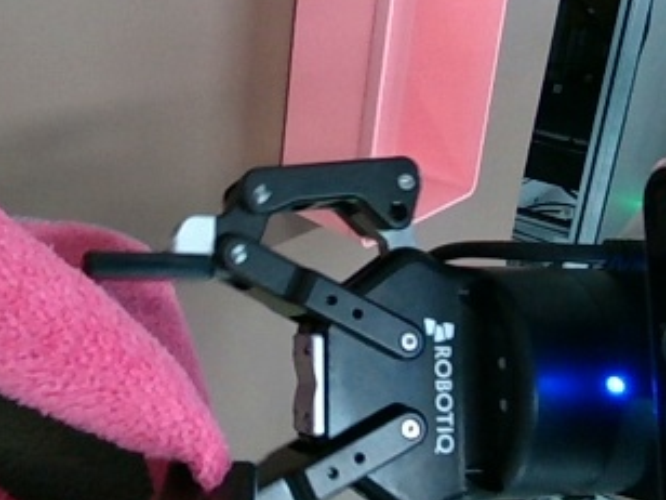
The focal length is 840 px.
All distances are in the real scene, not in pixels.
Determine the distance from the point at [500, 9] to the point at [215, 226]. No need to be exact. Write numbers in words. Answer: Seven hundred forty-eight millimetres.
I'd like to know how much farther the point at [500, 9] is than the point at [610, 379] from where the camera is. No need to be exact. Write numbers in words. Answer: Six hundred sixty millimetres.
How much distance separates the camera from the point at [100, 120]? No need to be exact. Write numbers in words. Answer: Five hundred eighty-five millimetres.
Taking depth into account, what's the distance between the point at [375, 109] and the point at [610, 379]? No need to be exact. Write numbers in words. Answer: Four hundred ninety-two millimetres.
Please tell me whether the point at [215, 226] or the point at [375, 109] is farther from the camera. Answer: The point at [375, 109].
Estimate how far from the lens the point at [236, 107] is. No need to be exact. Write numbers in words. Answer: Seven hundred seventeen millimetres.
